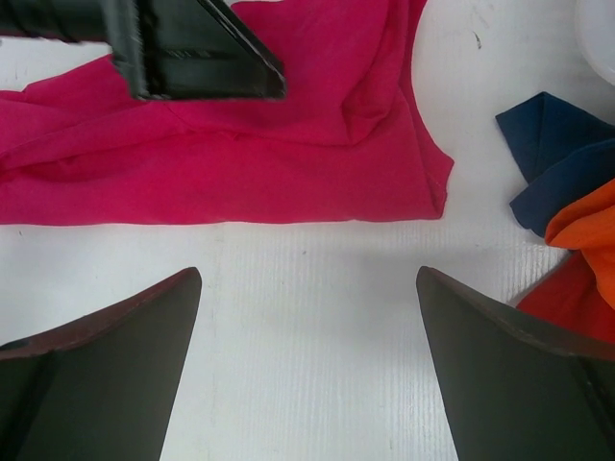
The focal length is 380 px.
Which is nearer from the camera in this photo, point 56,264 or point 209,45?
point 209,45

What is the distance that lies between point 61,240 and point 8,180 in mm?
114

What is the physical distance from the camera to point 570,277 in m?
0.225

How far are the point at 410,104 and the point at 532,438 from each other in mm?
243

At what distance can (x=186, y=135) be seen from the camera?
352mm

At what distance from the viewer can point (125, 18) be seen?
18.9 cm

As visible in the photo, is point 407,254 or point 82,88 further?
point 82,88

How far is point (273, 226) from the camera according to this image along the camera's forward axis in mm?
317

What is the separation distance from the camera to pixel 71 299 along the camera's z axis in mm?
410

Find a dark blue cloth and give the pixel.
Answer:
(557, 163)

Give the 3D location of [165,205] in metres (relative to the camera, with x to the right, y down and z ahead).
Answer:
(-0.136, -0.029, 0.355)

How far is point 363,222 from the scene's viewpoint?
288 mm

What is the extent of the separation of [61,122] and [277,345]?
1.116 feet

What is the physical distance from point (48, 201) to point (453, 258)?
41.3 cm

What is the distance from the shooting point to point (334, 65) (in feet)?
0.898

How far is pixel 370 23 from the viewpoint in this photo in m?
0.267

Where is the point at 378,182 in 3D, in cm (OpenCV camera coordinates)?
(5.1, -3.9, 27.5)

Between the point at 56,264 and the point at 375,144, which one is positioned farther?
the point at 56,264
